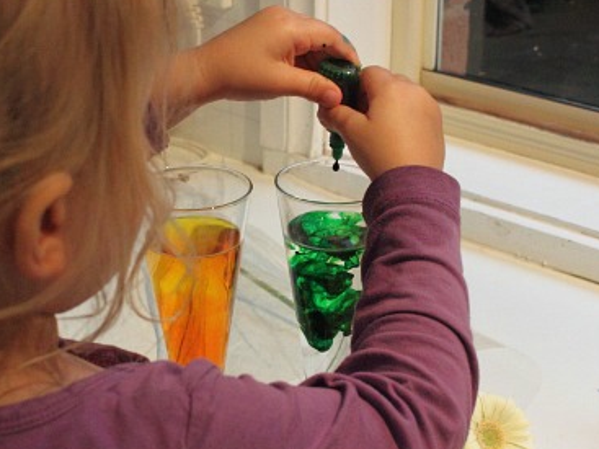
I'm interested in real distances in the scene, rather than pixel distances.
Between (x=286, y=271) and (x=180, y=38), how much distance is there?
19.5 inches

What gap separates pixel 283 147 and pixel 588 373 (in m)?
0.44

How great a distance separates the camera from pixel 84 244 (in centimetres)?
58

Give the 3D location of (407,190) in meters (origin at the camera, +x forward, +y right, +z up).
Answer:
(0.70, 0.06, 0.02)

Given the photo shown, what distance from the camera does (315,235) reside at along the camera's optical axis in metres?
0.88

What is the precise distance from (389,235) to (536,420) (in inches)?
13.1

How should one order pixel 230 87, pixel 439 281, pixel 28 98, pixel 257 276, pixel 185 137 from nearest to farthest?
pixel 28 98 → pixel 439 281 → pixel 230 87 → pixel 257 276 → pixel 185 137

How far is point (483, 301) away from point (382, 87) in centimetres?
39

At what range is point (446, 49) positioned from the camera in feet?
4.32

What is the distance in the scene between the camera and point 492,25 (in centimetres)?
132

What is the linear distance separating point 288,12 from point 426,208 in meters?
0.22

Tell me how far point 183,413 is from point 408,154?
0.78ft

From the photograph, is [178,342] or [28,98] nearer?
[28,98]

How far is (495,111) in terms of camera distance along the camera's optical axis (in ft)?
4.20

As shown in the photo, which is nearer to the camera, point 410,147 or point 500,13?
point 410,147

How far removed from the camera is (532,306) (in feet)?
3.56

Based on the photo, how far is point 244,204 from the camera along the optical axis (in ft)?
2.92

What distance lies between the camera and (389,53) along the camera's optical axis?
4.26 ft

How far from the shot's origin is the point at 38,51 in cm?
52

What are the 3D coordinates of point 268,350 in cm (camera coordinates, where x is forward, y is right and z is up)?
(103, -3, -11)

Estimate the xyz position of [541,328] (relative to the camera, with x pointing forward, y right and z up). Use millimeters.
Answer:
(1056, 219, -95)

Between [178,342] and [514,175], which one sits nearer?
[178,342]

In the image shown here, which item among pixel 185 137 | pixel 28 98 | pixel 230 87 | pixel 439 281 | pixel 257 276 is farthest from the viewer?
pixel 185 137
